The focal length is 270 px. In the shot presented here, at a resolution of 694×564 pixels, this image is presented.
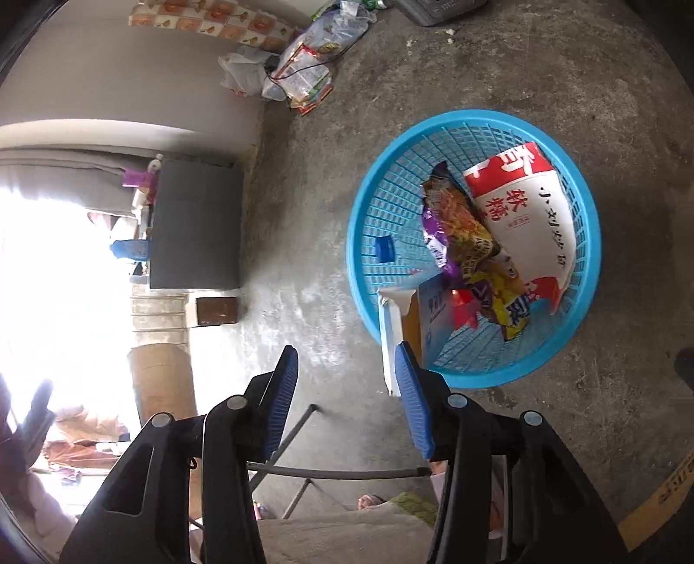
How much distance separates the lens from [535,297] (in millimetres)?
238

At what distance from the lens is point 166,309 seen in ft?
6.630

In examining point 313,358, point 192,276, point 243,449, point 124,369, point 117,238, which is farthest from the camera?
point 117,238

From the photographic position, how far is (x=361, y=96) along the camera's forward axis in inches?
22.52

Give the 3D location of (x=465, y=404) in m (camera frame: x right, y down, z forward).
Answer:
(0.038, 0.038, 0.073)

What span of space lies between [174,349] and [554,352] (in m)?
0.684

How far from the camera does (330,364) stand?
66.2 centimetres

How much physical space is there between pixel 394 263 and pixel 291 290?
1.771 feet

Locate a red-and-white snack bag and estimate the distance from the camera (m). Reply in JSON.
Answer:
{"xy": [525, 217], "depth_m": 0.216}

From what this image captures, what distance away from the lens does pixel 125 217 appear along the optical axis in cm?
109.3

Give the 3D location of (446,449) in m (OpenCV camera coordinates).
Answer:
(0.028, 0.045, 0.060)

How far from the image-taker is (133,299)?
1789 millimetres

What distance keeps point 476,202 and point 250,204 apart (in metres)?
0.973

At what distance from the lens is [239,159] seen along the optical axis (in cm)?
110.3

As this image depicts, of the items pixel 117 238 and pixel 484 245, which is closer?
pixel 484 245

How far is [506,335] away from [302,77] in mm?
917

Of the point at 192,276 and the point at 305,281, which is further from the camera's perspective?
the point at 192,276

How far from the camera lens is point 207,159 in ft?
3.403
